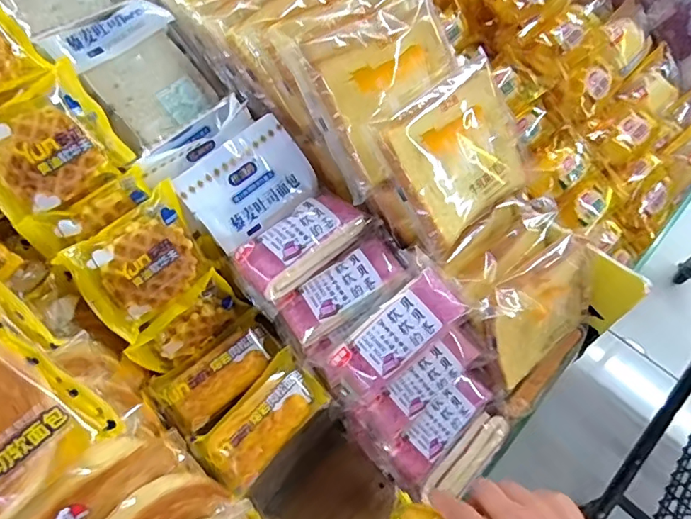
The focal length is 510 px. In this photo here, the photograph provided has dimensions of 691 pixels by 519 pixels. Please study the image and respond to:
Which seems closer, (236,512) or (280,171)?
(236,512)

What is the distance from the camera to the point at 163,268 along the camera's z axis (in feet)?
1.483

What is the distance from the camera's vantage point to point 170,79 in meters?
0.501

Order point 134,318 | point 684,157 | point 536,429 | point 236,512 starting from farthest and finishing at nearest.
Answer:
point 536,429, point 684,157, point 134,318, point 236,512

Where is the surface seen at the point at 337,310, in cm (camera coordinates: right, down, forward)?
(-0.7, 4.5, 46.2)

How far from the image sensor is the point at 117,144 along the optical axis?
0.457 metres

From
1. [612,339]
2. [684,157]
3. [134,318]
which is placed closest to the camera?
[134,318]

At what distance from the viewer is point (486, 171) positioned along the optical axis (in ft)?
1.598

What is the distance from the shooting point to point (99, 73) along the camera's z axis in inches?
18.56

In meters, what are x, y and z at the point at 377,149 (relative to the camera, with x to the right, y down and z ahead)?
(0.027, -0.095, 0.443)

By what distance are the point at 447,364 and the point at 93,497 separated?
297 mm

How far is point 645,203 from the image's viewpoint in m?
0.620

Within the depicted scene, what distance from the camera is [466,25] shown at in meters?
0.567

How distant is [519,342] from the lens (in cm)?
48.6

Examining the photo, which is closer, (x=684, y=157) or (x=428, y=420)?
(x=428, y=420)

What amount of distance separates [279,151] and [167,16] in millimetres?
172

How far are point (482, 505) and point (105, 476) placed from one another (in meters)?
0.283

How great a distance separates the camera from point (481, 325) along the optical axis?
490 millimetres

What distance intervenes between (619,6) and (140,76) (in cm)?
60.5

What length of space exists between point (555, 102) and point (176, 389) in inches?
19.81

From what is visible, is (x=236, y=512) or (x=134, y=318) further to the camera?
(x=134, y=318)

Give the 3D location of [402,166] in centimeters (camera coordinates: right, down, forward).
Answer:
(4.9, -8.1, 44.6)

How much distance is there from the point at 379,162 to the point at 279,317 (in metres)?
0.171
